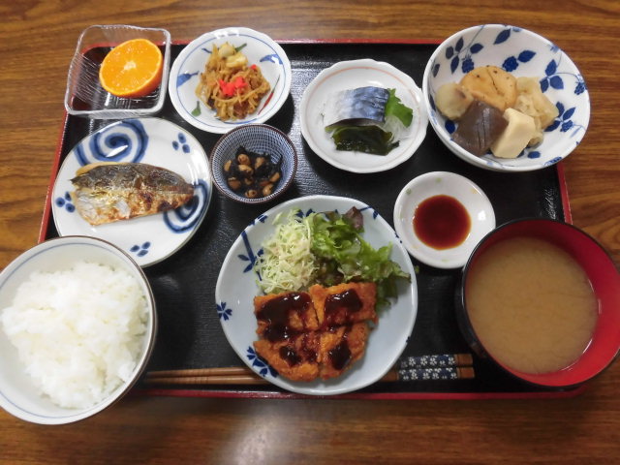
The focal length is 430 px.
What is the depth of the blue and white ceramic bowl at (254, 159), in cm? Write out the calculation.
Opposite edges: (210, 162), (297, 162)
Real span ~ 6.9 cm
Apparent span = 297 - 210 = 87 px
Depth = focal length * real span / apparent span = 430 * 6.9 / 87 = 34.1 cm
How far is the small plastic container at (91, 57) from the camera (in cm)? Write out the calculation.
Opposite edges: (67, 73), (169, 73)
Real span ~ 8.6 cm
Apparent span = 169 - 67 = 102 px
Depth = focal length * real span / apparent span = 430 * 8.6 / 102 = 36.3 cm
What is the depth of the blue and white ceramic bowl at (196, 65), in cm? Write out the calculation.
Opposite edges: (168, 80), (291, 80)
Real span ~ 10.5 cm
Apparent span = 291 - 168 = 123 px
Depth = focal length * real span / apparent span = 430 * 10.5 / 123 = 36.7 cm
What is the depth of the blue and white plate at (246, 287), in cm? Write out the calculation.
Opposite edges: (215, 295), (417, 295)
Real span ~ 15.0 cm
Apparent span = 417 - 215 = 202 px
Depth = focal length * real span / apparent span = 430 * 15.0 / 202 = 31.9 cm
